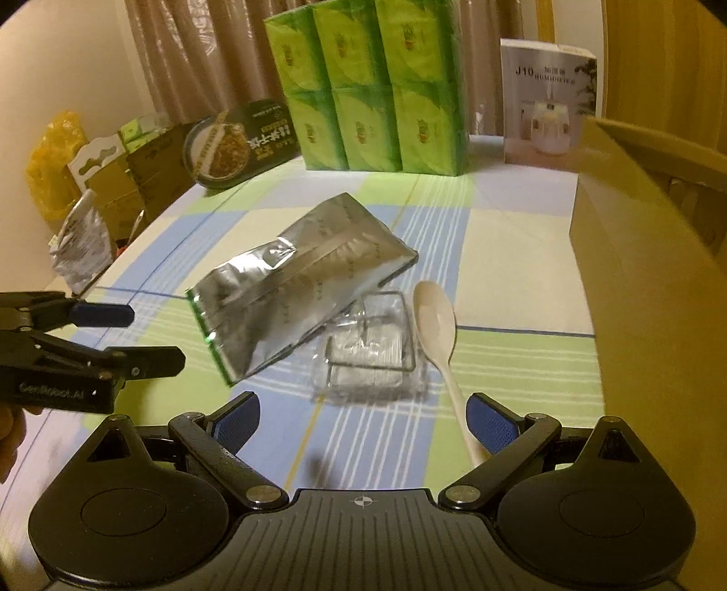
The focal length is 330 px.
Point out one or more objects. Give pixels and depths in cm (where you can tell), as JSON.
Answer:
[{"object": "clear plastic tray", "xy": [370, 352]}, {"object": "white spoon", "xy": [438, 328], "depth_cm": 24.3}, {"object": "creased silver foil pouch", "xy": [296, 283], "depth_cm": 24.5}, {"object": "cardboard box", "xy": [644, 282], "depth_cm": 12.9}]

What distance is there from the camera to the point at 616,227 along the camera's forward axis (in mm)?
166

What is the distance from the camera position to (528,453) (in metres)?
0.067

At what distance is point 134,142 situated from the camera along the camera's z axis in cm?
104.7

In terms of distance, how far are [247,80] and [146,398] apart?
5.074 ft

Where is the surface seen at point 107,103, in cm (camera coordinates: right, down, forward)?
(-135.0, -112.3, 116.6)

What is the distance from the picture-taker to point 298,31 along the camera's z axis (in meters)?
0.328

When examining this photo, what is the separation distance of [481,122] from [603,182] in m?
1.221

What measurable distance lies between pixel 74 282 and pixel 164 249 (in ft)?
2.614

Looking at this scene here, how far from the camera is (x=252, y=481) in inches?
2.41

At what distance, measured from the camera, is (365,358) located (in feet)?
0.777

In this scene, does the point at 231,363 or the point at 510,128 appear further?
the point at 510,128

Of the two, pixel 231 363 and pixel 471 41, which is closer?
pixel 231 363

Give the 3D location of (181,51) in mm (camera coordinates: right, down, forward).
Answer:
(-903, -1315, 1141)

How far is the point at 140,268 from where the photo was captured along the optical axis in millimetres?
394

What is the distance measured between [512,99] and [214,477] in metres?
0.494

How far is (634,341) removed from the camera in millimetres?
140

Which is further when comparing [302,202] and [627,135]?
[302,202]
